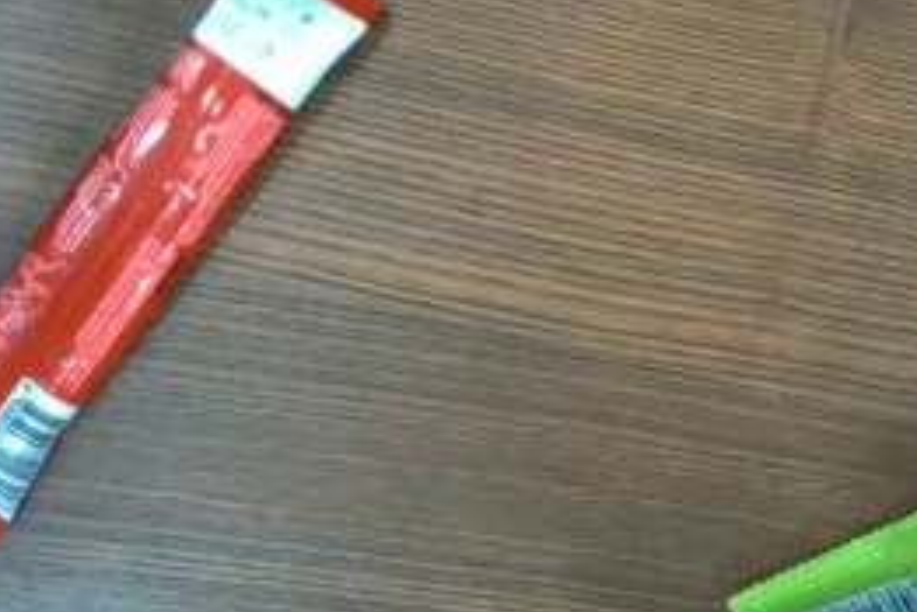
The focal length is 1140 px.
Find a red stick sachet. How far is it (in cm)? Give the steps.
Location: (117, 229)
Endpoints: (68, 194), (181, 275)
Apparent span = sqrt((181 - 68)^2 + (275 - 194)^2) = 139 px
True span: about 3.0 cm
Depth = focal length * true span / apparent span = 1140 * 3.0 / 139 = 24.6 cm
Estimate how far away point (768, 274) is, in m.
0.28
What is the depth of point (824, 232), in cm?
27.6
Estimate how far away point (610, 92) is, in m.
0.27
